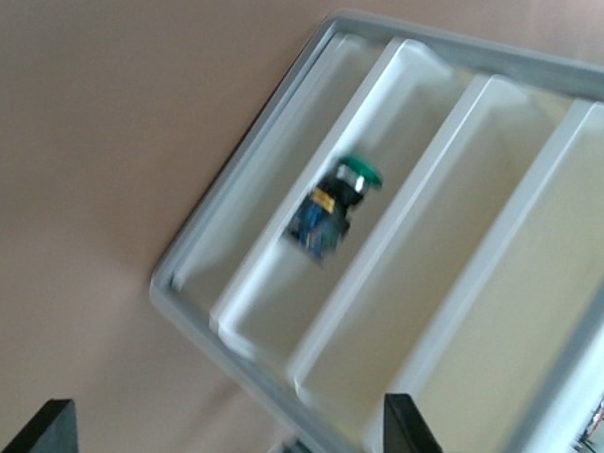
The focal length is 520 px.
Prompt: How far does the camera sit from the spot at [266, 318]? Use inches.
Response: 15.6 inches.

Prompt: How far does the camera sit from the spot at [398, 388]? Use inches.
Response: 12.7 inches.

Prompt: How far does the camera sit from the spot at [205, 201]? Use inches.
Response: 16.6 inches.

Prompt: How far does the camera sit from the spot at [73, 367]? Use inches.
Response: 16.1 inches.

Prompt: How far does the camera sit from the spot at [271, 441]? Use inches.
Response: 29.0 inches.

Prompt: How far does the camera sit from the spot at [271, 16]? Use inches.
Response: 15.7 inches.

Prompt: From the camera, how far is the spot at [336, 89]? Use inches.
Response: 17.2 inches.

